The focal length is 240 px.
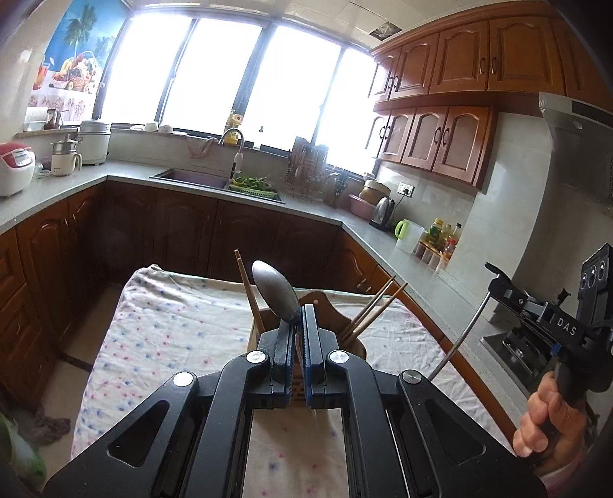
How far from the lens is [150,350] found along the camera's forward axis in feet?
1.036

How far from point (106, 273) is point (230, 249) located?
2.960ft

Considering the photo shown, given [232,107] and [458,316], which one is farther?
[232,107]

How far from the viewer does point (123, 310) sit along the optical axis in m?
0.365

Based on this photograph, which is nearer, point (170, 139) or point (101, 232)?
point (101, 232)

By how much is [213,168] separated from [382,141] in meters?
1.252

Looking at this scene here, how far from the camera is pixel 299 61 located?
1.520 metres

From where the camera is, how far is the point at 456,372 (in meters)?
0.450

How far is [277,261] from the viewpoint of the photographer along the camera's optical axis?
4.644 ft

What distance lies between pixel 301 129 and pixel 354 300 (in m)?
1.614

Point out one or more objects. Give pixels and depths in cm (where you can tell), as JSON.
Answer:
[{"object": "metal handle", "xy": [461, 338]}, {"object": "metal spoon", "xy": [277, 292], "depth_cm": 10.6}, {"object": "sink", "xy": [207, 178], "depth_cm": 149.9}, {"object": "wooden utensil holder", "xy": [326, 307], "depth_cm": 31.1}]

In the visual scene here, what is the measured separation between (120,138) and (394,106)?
208.6 centimetres

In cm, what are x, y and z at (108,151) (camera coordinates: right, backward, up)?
(-148.4, -131.8, 80.0)

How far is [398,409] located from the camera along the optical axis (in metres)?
0.061

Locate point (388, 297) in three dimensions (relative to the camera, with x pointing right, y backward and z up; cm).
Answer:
(30.8, -72.5, -15.2)

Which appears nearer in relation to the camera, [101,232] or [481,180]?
[481,180]

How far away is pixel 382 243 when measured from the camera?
47.39 inches

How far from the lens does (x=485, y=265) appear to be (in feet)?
2.016
